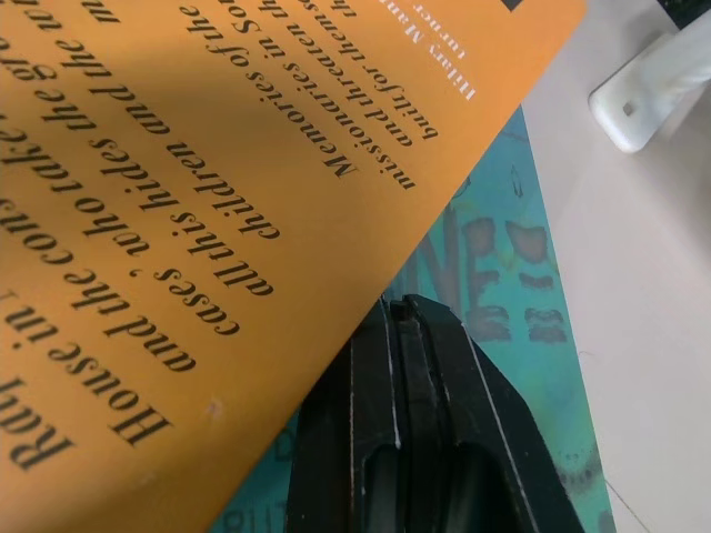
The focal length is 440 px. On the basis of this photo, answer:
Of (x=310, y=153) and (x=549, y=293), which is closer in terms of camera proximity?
(x=310, y=153)

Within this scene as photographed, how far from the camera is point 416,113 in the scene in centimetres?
9.1

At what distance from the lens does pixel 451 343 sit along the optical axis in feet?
0.23

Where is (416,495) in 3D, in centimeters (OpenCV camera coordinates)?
(0.9, 3.2, 6.1)

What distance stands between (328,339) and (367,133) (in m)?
0.04

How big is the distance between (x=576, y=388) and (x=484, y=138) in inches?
3.02

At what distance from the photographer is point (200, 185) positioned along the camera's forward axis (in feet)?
0.23

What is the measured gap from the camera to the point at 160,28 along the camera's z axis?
7.6 cm

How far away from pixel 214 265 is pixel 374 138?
4.0 centimetres

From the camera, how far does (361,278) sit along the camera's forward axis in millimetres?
71

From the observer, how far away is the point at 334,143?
0.08m

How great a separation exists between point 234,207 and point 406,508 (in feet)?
0.16

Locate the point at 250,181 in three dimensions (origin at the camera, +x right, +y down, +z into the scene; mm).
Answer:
(-16, -14, 72)

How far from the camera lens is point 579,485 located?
0.11 meters

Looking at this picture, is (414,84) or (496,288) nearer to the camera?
(414,84)

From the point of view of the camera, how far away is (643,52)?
320 millimetres

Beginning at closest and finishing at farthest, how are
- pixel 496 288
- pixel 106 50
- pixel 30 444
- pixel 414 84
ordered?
1. pixel 30 444
2. pixel 106 50
3. pixel 414 84
4. pixel 496 288

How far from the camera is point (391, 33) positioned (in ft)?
0.33

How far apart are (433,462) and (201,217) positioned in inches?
1.89

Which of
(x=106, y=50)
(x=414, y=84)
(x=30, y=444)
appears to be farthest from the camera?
(x=414, y=84)

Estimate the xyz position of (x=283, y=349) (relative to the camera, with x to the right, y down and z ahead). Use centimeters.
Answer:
(-0.9, 1.2, 6.3)

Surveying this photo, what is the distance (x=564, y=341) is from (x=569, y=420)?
22mm

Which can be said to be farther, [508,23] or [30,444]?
[508,23]
